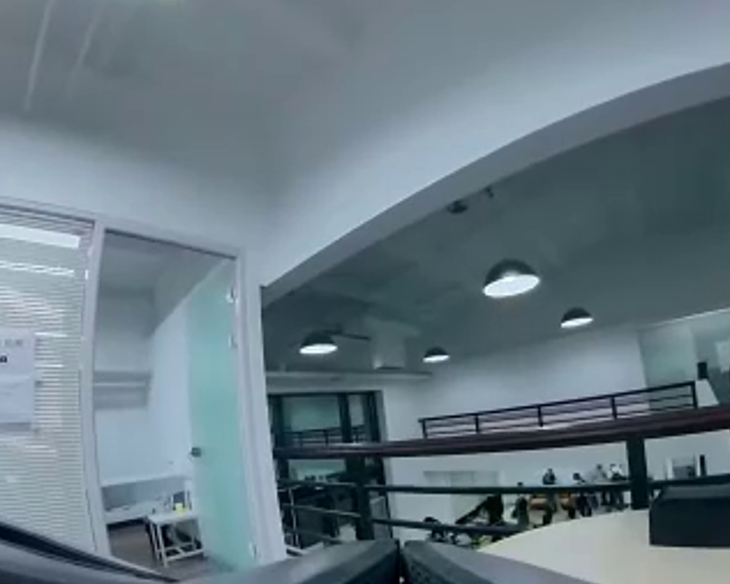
Query: If I'm looking through this camera, how far away is the spot at (234, 289)?
1. 232 cm
2. 360 cm
3. 97 cm
4. 150 cm
Result: 1.
Query: Let me know the depth of the spot at (190, 354).
1. 152 cm
2. 249 cm
Result: 2.
Query: please estimate depth for the spot at (419, 98)
1. 268 cm
2. 119 cm
3. 179 cm
4. 79 cm
Result: 3.
Query: distance camera the spot at (719, 280)
1. 711 cm
2. 1256 cm
3. 402 cm
Result: 3.
Query: If I'm looking through this camera, how far away is the spot at (708, 338)?
1. 431 cm
2. 655 cm
Result: 1.
Query: Compute the norm of the vector from the spot at (227, 197) to the spot at (234, 289).
1. 67 cm
2. 30 cm
3. 45 cm
Result: 1.
